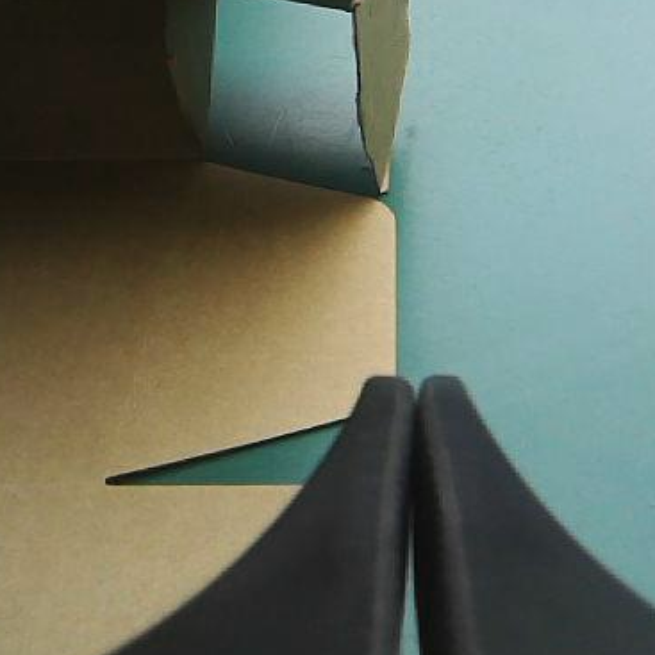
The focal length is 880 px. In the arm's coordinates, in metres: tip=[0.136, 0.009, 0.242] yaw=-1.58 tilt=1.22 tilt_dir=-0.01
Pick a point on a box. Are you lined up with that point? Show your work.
Box: at (49, 356)
Spot straight below the gripper: below the image
Gap right in the image: about -0.135 m
Gap up in the image: about 0.146 m
Image right, in the arm's axes = (cos(yaw), sin(yaw)) = (cos(-1.58), sin(-1.58)) = (-0.009, -1.000)
Image up, in the arm's axes = (-sin(yaw), cos(yaw)) = (1.000, -0.009)
Move = gap right * image right + gap up * image up = -0.135 * (-0.009, -1.000) + 0.146 * (1.000, -0.009) = (0.147, 0.134) m
New position = tip + move = (0.136, 0.009) + (0.147, 0.134) = (0.283, 0.143) m
Distance to move = sqrt(0.147^2 + 0.134^2) = 0.199 m
Lined up (within 0.02 m)? 0.199 >= 0.02, so no
